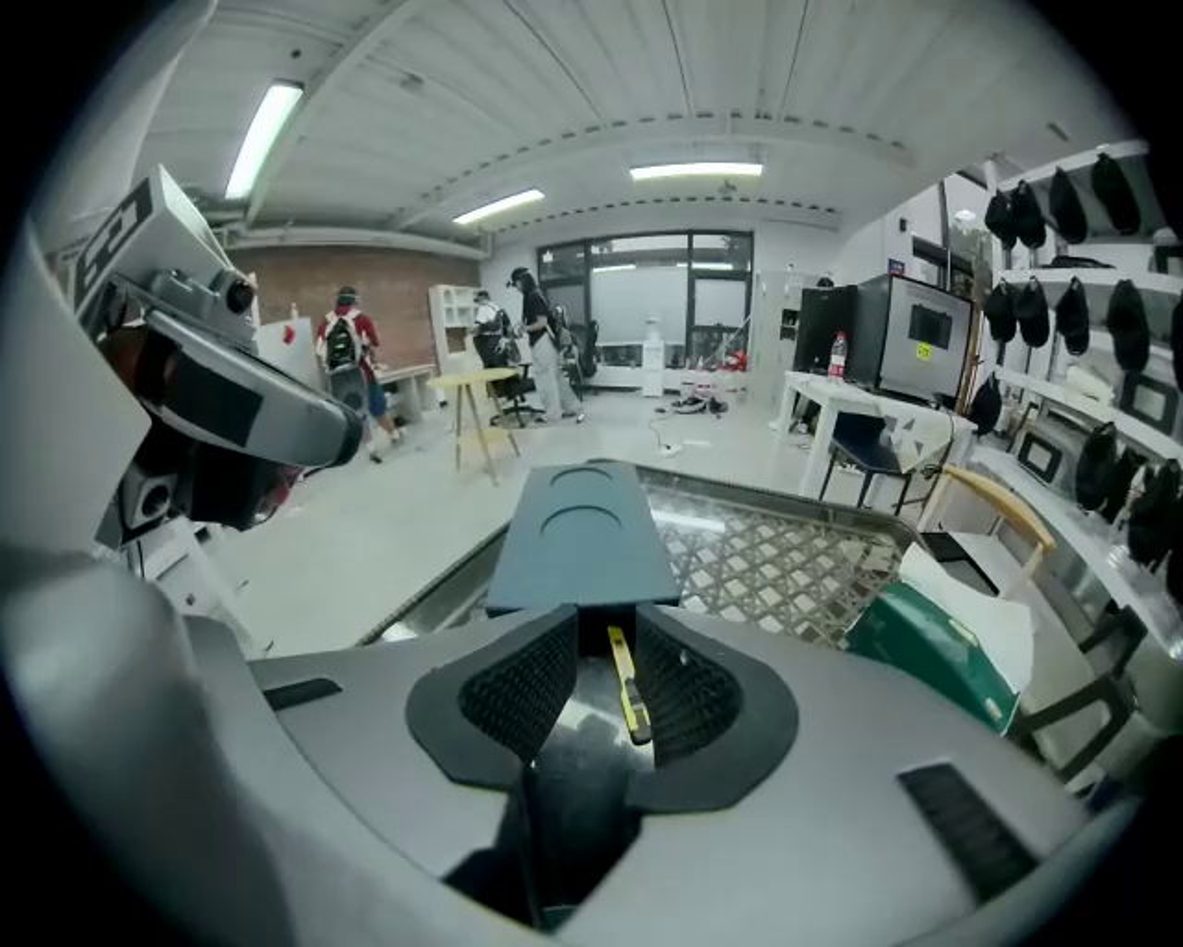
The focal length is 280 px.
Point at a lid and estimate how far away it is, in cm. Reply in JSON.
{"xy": [579, 539], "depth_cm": 26.2}
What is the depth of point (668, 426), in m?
2.83
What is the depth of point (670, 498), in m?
0.46
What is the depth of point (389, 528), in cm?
139.4
